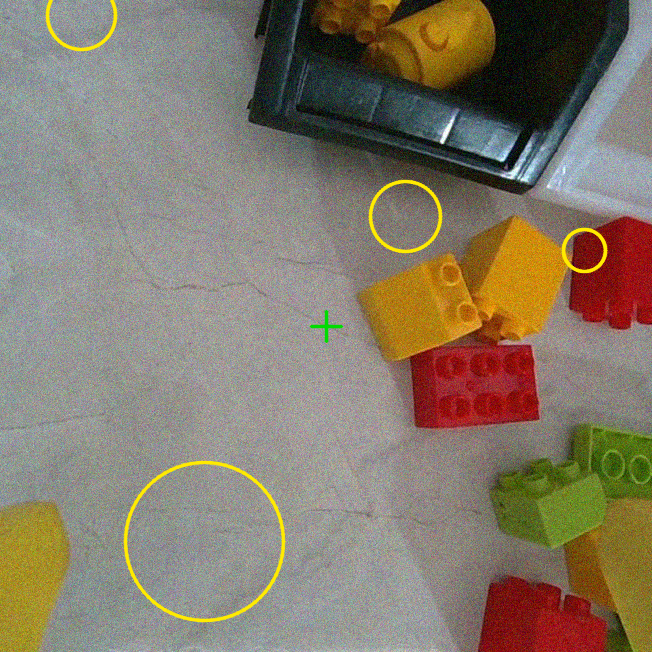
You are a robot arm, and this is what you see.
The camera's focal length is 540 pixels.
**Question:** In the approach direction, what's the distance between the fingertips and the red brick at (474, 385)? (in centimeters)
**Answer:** Roughly 11 cm

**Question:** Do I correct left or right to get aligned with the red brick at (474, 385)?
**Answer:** Right

